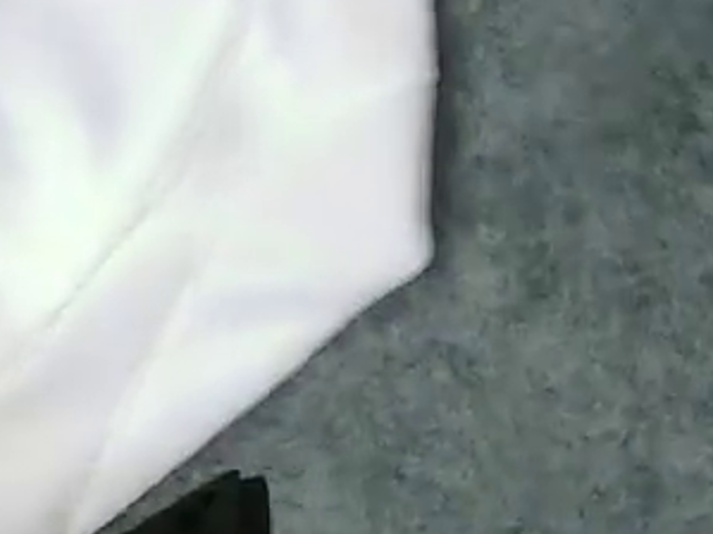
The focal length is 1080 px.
Question: For this image, is pixel (456,213) less than 10 centimetres away from the camera? Reply YES or NO.
Answer: NO.

Question: What's the camera depth reading for pixel (82,399)? Round it.
Answer: 24 centimetres, roughly.

Question: Could you estimate how far pixel (406,275) is from the camera? Round it.
Answer: It's about 23 centimetres away.

Question: Pixel (22,258) to pixel (215,144), how far? Round it.
Answer: Straight line: 5 centimetres.

Question: Give me the range from the camera to pixel (22,258). Round it.
Answer: 23 centimetres from the camera.

